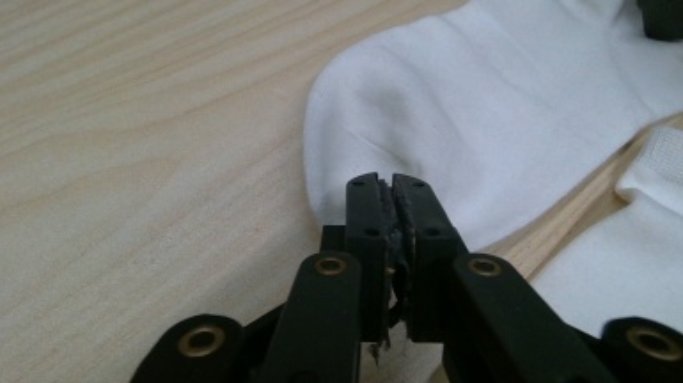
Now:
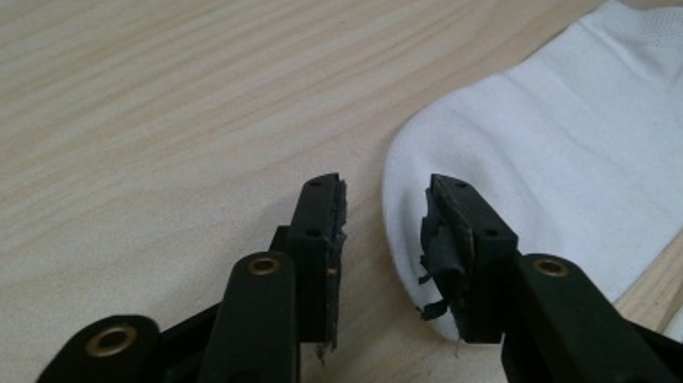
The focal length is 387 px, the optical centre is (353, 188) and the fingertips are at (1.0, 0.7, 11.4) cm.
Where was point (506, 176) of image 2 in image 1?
[428, 111]
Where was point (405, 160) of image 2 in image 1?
[329, 93]
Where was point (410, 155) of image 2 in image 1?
[335, 89]
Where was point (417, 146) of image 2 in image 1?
[343, 80]
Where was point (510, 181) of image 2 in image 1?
[431, 116]
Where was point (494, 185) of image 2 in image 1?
[413, 119]
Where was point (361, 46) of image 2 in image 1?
out of view
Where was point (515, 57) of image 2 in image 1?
[453, 3]
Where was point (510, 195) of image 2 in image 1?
[428, 128]
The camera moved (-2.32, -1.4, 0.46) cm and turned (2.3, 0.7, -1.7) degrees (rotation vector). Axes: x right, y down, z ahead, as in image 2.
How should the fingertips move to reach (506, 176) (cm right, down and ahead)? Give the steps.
Same point in image 1: (428, 111)
Lens distortion: small
With the camera's turn undone = (428, 111) rotated by (-2.3, -0.7, 1.7) degrees = (425, 129)
Shift in x = 425 − 506 = -81 px
Pixels from centre = 425 − 353 = 72 px
Depth = (focal length × move right − pixels from centre × move ahead) / shift = (387 × (-2.32) − 72 × 0.46) / (-81) = (-897.84 − 33.12) / (-81) = -930.96 / (-81) = 11.5 cm
Right of the camera = (x − centre x) × depth / focal length = (506 − 353) × 11.5 / 387 = 4.5 cm
Down from the camera = (y − centre y) × depth / focal length = (176 − 188) × 11.5 / 387 = -0.4 cm
Offset = (right, down, depth) − fingertips = (4.5, -0.4, 11.5) − (1.0, 0.7, 11.4) = (3.5, -1.1, 0.1) cm
Between the fingers? maybe
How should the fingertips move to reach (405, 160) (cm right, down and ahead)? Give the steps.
Same point in image 1: (329, 93)
Lens distortion: small
With the camera's turn undone = (329, 93) rotated by (-2.3, -0.7, 1.7) degrees = (327, 109)
Shift in x = 327 − 405 = -78 px
Pixels from centre = 327 − 353 = -26 px
Depth = (focal length × move right − pixels from centre × move ahead) / shift = (387 × (-2.32) − (-26) × 0.46) / (-78) = (-897.84 − (-11.96)) / (-78) = -885.88 / (-78) = 11.4 cm
Right of the camera = (x − centre x) × depth / focal length = (405 − 353) × 11.4 / 387 = 1.5 cm
Down from the camera = (y − centre y) × depth / focal length = (160 − 188) × 11.4 / 387 = -0.8 cm
Offset = (right, down, depth) − fingertips = (1.5, -0.8, 11.4) − (1.0, 0.7, 11.4) = (0.5, -1.5, 0.0) cm
Between the fingers? maybe
